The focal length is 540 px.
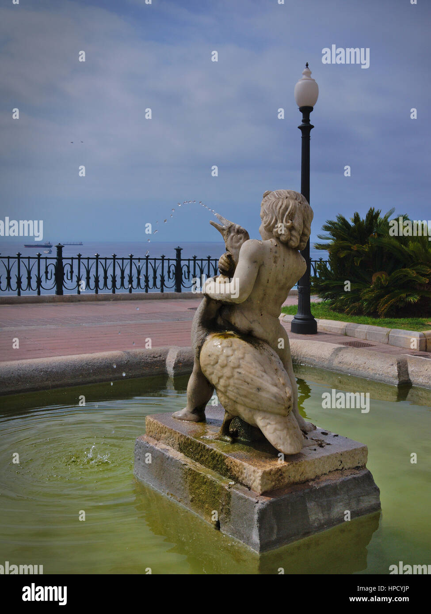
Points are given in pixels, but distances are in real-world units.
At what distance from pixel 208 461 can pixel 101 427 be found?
182 centimetres

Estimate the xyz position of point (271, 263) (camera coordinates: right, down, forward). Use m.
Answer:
(0.33, -0.26, 3.19)

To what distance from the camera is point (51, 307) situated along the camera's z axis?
12.7m

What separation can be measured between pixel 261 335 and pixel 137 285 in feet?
44.3

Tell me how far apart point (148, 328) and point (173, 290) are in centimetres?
871

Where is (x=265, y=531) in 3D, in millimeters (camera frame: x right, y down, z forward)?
(260, 1180, 2859)

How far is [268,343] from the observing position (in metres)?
3.35

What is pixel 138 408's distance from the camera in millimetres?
5441

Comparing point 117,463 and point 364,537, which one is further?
point 117,463

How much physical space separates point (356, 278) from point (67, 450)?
8719mm

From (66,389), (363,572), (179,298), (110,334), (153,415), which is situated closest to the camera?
(363,572)

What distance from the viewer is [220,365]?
10.6 ft

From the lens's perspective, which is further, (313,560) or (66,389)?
(66,389)

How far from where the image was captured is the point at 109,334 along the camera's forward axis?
8680 millimetres

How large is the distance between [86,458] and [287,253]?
2208 millimetres

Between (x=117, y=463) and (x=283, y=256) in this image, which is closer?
(x=283, y=256)

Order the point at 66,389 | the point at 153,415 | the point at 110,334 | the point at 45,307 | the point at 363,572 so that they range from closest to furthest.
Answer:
the point at 363,572
the point at 153,415
the point at 66,389
the point at 110,334
the point at 45,307

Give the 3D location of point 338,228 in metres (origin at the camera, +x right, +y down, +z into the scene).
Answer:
(2.72, -1.75, 12.05)

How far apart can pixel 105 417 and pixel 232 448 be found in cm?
218

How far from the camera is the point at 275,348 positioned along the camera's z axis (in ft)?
11.2

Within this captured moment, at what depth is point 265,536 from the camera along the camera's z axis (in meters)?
2.86

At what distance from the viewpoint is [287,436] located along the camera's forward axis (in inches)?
119
